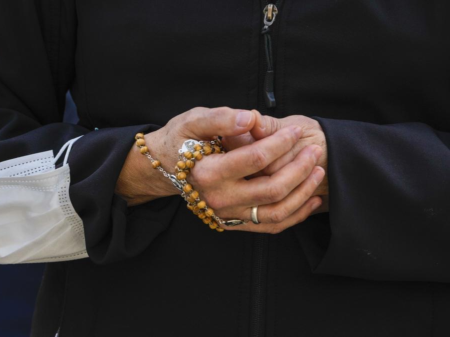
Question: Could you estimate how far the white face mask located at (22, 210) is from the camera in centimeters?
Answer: 76.7 centimetres.

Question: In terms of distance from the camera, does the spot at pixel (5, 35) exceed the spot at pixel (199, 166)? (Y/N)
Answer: Y.

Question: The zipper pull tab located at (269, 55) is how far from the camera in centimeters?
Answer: 74.9 centimetres.

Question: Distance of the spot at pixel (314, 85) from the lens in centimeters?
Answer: 75.5 centimetres.

